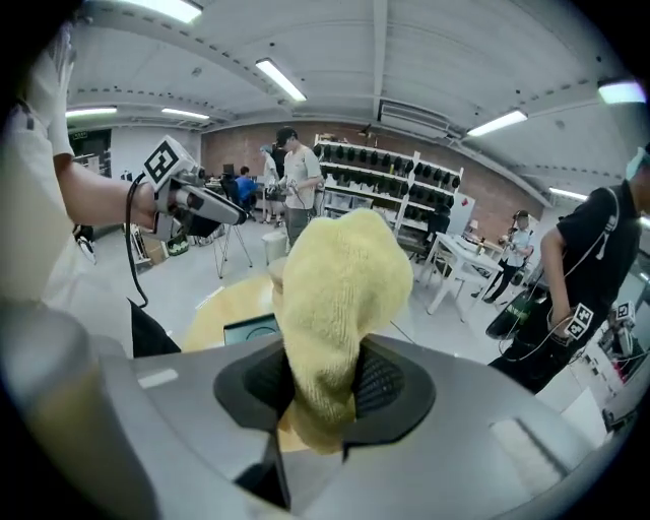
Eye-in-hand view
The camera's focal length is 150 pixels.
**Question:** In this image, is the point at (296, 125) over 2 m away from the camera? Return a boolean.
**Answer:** True

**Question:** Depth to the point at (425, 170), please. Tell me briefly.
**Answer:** Looks like 2.44 m.

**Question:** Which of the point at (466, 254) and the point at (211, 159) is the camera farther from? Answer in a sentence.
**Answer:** My answer is the point at (211, 159).

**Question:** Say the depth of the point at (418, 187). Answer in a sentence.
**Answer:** The depth is 2.62 m.

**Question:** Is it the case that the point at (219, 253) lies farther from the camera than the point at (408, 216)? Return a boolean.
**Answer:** False

